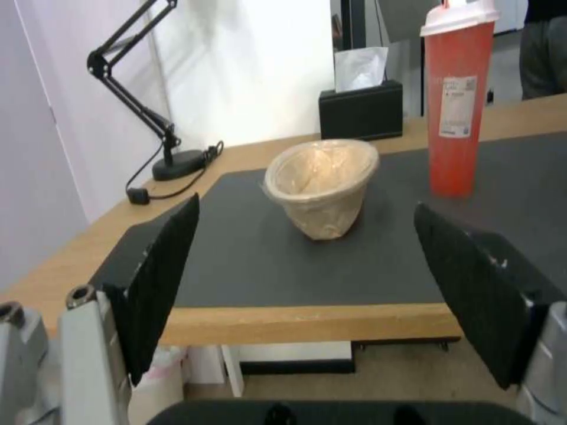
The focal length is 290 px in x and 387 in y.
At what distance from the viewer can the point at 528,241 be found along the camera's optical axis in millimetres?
308

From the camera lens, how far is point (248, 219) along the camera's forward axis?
473 millimetres

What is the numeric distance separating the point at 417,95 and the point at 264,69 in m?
2.40

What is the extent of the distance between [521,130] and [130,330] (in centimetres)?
75.2

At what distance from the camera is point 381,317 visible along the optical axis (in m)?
0.27

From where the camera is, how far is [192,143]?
0.96 m

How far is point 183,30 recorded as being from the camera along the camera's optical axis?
85.6 centimetres

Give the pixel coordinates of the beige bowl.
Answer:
(322, 182)

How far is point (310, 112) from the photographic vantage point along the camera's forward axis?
2.853 ft

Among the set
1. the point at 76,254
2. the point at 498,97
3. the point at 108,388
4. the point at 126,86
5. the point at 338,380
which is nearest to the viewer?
the point at 108,388

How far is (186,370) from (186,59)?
977 mm

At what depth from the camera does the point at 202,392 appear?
1256 mm

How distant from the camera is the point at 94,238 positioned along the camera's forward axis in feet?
1.73

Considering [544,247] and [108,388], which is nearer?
[108,388]

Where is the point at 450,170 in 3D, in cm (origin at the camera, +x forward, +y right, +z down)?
(39.8, 23.3, -4.6)

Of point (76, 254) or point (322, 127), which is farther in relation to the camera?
point (322, 127)

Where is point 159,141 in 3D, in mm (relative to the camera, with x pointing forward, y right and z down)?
(934, -403, -179)

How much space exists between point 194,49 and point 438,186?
75.3 cm
